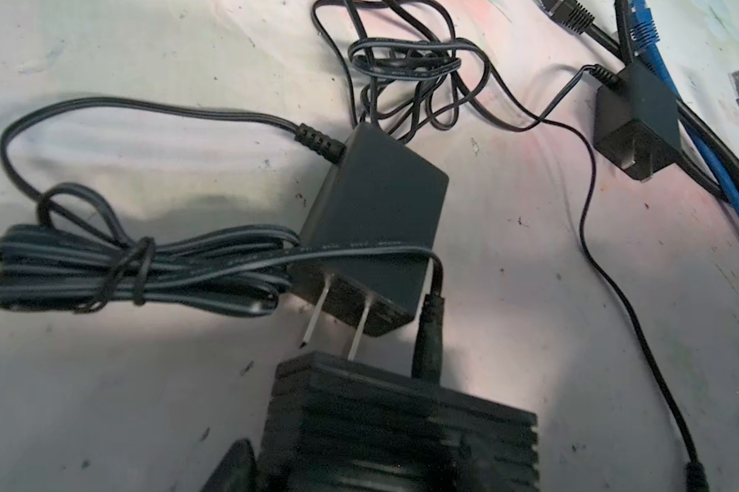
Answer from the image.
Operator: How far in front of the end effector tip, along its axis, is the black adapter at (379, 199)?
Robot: 50 mm
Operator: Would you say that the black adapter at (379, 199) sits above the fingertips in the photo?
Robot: Yes
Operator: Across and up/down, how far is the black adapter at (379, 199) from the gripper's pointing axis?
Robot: Right: 9 mm / up: 35 mm
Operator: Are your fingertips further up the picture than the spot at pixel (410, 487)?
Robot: Yes
